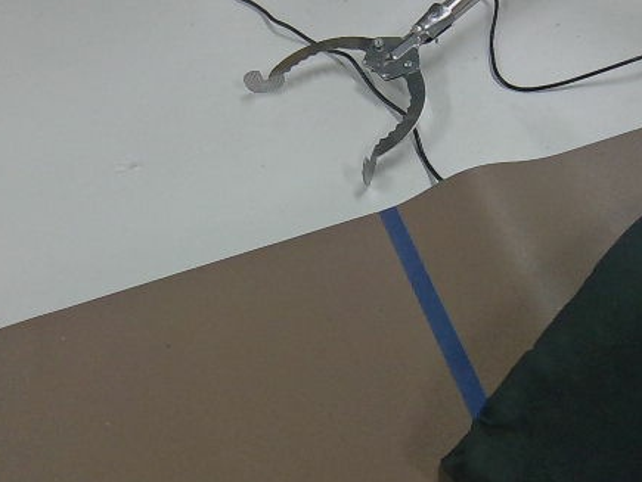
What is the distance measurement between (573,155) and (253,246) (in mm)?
232

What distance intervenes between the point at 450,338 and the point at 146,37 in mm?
473

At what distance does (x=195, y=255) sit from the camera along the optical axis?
19.82 inches

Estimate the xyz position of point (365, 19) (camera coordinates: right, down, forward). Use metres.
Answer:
(0.042, -0.206, 0.644)

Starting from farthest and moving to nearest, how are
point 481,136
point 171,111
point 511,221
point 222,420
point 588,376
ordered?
point 171,111 → point 481,136 → point 511,221 → point 222,420 → point 588,376

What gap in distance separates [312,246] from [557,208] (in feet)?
0.43

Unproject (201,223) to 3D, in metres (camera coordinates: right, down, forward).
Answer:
(-0.089, -0.013, 0.521)

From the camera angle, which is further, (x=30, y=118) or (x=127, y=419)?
(x=30, y=118)

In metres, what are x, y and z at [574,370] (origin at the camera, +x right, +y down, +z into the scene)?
(0.111, 0.057, 0.292)

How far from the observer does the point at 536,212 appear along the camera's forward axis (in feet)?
1.18

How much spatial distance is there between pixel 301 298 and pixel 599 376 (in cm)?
14.6

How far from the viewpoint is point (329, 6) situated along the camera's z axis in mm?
660

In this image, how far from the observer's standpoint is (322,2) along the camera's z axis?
666mm

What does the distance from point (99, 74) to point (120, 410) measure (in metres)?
0.40

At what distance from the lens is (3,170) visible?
1.906 ft

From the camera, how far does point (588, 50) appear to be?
1.920 ft

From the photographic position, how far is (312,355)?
0.33 metres

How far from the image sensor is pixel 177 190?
1.781 ft

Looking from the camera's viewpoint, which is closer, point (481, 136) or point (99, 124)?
point (481, 136)

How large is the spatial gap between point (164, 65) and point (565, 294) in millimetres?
443

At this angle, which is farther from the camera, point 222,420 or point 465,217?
point 465,217

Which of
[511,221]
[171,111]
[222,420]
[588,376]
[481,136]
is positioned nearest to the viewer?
[588,376]

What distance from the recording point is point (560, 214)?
359 millimetres
